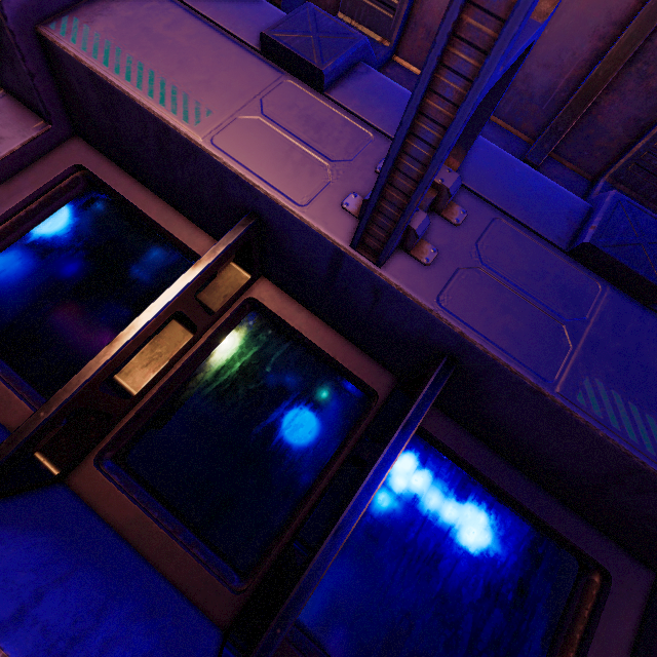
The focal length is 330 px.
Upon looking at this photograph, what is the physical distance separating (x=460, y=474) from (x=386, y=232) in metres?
1.43

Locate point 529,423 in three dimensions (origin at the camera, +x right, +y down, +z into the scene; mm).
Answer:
(899, 425, 1471)

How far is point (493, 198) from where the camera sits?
1.58 metres

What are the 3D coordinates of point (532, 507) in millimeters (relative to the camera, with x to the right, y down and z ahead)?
(1042, 916, 1680)

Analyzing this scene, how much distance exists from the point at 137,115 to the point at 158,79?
0.67ft

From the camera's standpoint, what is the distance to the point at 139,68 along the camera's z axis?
64.7 inches

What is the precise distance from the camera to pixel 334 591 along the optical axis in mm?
1638

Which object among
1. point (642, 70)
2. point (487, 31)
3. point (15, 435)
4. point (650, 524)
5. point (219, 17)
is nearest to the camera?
point (487, 31)

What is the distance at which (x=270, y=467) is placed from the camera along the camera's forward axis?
1.79m

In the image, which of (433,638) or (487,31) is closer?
(487,31)

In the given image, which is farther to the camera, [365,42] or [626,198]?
[365,42]

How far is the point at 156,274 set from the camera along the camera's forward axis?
2066mm

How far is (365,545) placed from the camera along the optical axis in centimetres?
171

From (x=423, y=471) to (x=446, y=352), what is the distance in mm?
791

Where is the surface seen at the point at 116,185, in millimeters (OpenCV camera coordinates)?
(-1313, -887, 2035)

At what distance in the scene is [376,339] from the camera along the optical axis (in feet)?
5.61

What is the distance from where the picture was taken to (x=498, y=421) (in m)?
1.58

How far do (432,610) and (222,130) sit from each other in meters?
2.58

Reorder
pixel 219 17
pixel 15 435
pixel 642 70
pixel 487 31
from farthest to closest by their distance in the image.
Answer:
pixel 219 17, pixel 642 70, pixel 15 435, pixel 487 31

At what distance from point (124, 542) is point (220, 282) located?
130 cm

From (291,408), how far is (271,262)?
83 centimetres

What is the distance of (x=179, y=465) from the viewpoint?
68.8 inches

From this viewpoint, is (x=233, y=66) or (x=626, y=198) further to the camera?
(x=233, y=66)
